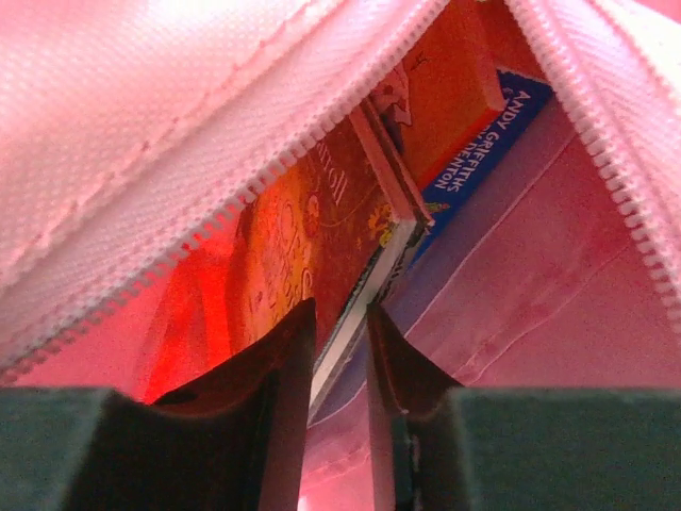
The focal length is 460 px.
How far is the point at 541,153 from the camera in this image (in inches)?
5.22

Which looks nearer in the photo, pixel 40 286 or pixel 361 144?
pixel 40 286

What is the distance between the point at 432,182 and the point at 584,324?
0.196 ft

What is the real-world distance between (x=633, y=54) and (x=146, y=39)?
8.3 cm

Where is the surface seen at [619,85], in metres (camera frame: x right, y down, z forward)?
(0.049, -0.030, 0.078)

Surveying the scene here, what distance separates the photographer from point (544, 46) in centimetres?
8.4

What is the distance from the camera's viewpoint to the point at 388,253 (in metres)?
0.139

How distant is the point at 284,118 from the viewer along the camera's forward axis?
0.085 meters

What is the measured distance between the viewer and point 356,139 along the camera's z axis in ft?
0.507

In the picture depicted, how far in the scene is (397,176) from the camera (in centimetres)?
14.1

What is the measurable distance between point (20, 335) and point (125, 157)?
0.034 meters

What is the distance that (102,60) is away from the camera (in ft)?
0.248

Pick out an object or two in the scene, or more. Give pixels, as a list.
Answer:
- orange book [302, 234]

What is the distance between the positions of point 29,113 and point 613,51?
0.097m

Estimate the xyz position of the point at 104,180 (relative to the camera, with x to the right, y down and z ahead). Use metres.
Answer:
(-0.038, -0.012, 0.075)

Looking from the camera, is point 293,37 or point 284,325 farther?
point 284,325

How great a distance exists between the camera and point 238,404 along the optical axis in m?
0.068

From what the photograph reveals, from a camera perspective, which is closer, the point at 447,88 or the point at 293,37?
the point at 293,37
